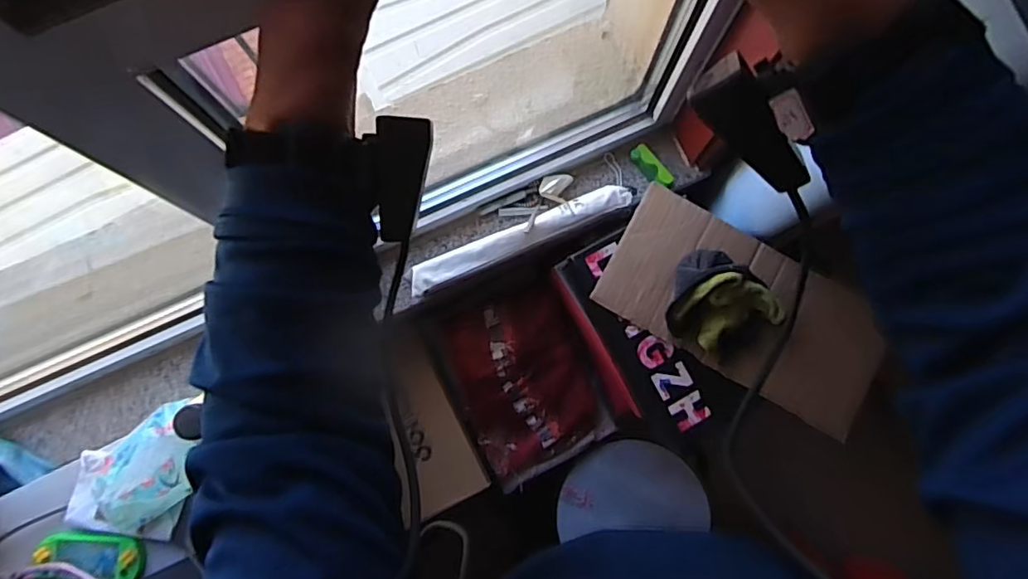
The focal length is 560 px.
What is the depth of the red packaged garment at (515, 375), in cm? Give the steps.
Opposite edges: (485, 304), (563, 461)
Physical size ≈ 30.4 cm
Apparent size = √((563 − 485)² + (461 − 304)²) = 175 px
Depth = focal length × physical size ÷ apparent size = 560 × 30.4 ÷ 175 = 97.3 cm
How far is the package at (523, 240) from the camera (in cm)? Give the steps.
Opposite edges: (411, 284), (628, 189)
Physical size ≈ 35.1 cm
Apparent size = √((628 − 411)² + (284 − 189)²) = 237 px
Depth = focal length × physical size ÷ apparent size = 560 × 35.1 ÷ 237 = 82.9 cm
